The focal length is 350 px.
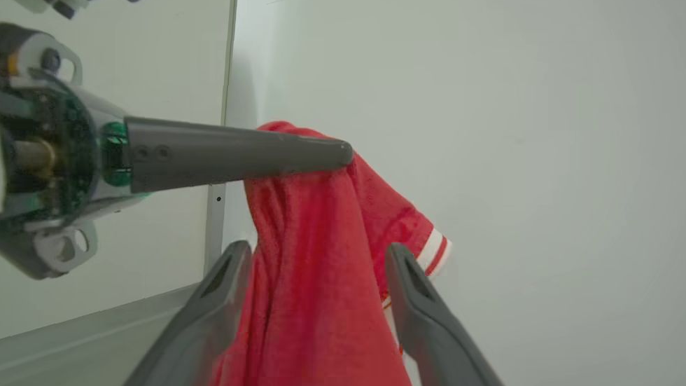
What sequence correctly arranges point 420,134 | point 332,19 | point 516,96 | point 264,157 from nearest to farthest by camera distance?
1. point 264,157
2. point 516,96
3. point 420,134
4. point 332,19

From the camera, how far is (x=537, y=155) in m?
0.558

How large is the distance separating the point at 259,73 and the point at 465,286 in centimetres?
78.0

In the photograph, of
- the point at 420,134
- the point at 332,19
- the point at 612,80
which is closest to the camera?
the point at 612,80

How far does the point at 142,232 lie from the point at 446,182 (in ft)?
1.978

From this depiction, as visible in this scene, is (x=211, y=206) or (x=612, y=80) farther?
(x=211, y=206)

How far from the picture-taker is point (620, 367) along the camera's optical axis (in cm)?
48.9

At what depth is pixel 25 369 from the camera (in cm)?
54.8

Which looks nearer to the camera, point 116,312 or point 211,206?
point 116,312

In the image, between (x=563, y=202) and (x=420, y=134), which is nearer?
(x=563, y=202)

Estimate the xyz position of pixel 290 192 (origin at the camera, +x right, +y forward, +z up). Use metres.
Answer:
(-0.022, 0.143, 0.000)

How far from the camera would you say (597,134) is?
0.507 metres

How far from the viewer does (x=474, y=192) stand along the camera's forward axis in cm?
62.4

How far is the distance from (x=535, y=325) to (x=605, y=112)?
1.122 feet

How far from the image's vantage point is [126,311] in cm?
63.9

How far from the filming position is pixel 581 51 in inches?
20.33

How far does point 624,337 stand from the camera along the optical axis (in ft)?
1.597

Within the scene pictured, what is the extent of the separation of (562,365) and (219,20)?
880mm

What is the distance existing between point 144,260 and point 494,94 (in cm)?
72.4

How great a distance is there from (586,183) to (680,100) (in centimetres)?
14.3

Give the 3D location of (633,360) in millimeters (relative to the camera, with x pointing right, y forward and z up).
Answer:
(424, 479, -242)

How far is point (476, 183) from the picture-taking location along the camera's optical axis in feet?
2.039

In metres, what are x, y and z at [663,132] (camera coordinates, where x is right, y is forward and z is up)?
(0.417, 0.459, 0.078)
